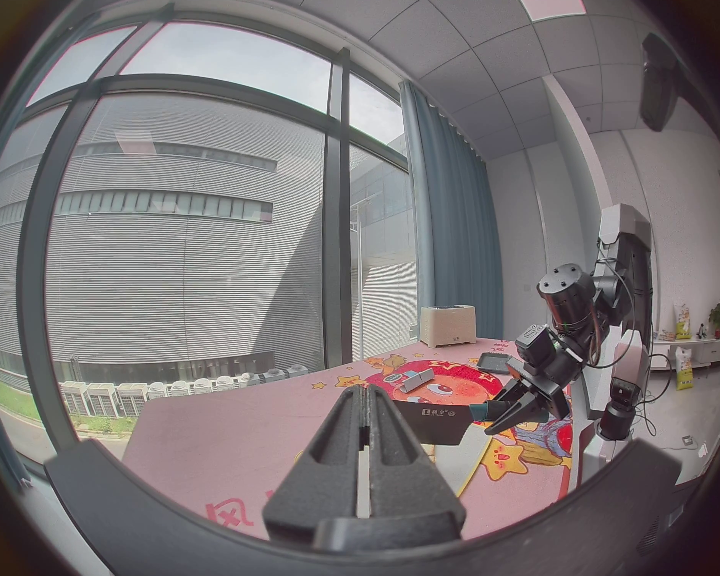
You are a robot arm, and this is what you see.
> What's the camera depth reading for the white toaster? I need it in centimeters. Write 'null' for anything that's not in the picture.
76.1cm
